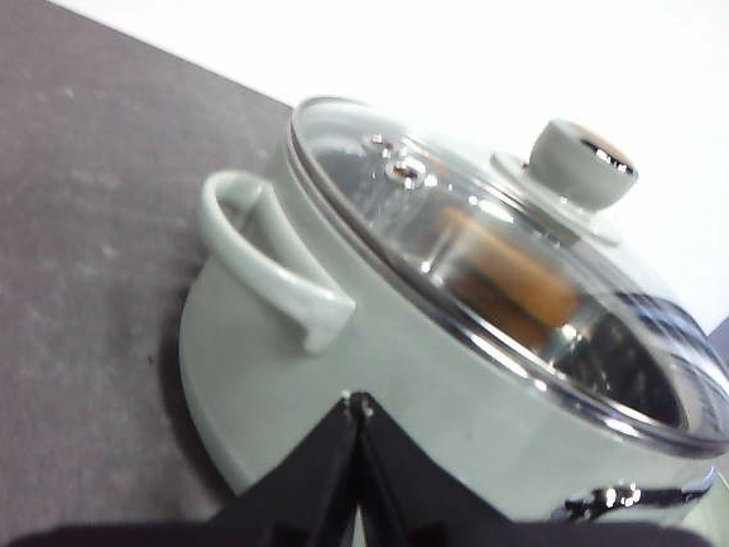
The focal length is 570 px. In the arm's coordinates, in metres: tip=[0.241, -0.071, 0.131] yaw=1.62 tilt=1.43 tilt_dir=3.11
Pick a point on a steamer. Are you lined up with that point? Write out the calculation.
Steamer: pixel (385, 372)
Going straight down, the gripper lands: below the picture
Error right in the picture ≈ 0.019 m
Error up in the picture ≈ 0.045 m
Picture right, in the arm's axes = (cos(yaw), sin(yaw)) = (cos(1.62), sin(1.62)) = (-0.049, 0.999)
Picture up, in the arm's axes = (-sin(yaw), cos(yaw)) = (-0.999, -0.049)
Move = error right × picture right + error up × picture up = 0.019 × (-0.049, 0.999) + 0.045 × (-0.999, -0.049) = (-0.046, 0.017) m
Goal = tip + move = (0.241, -0.071) + (-0.046, 0.017) = (0.195, -0.054) m
Distance to move = √((-0.046)² + 0.017²) = 0.049 m
Lined up (within 0.02 m)? 0.049 ≥ 0.02, so no
